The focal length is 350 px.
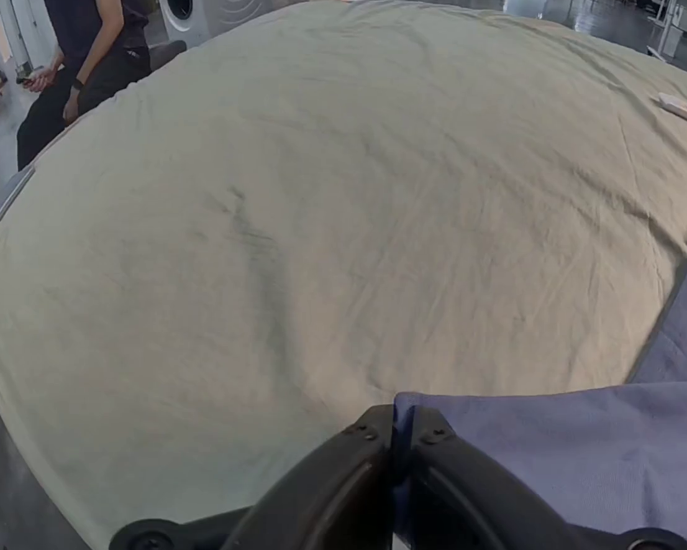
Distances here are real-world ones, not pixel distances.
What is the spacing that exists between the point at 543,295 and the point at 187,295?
0.25m

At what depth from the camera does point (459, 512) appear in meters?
0.06

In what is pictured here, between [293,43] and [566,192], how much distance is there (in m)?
0.59

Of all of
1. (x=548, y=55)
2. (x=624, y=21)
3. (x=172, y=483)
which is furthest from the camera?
(x=624, y=21)

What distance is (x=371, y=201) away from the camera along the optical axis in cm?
28.1

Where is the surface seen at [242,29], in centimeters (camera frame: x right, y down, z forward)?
(-29.3, -61.8, 75.5)

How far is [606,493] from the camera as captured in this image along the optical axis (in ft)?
0.41

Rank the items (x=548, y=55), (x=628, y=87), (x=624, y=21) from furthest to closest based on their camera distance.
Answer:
(x=624, y=21)
(x=548, y=55)
(x=628, y=87)

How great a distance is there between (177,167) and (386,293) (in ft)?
0.92

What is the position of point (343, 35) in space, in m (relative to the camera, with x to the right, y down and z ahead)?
(-0.021, -0.467, 0.592)

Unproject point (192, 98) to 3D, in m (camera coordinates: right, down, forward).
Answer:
(-0.248, -0.265, 0.482)

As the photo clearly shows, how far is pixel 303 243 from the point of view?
26.3 centimetres

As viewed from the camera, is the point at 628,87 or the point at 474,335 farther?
the point at 628,87

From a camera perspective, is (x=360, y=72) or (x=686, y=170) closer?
(x=686, y=170)

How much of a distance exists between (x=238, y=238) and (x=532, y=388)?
23.4cm

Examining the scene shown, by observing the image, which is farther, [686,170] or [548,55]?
[548,55]

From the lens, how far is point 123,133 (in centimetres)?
45.3

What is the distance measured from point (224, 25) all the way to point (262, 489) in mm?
2588

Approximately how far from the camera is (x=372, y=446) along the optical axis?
84 millimetres

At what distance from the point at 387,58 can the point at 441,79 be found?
0.12 metres

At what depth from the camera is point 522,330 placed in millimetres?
196

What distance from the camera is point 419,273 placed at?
9.14 inches

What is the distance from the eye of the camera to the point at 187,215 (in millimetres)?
303
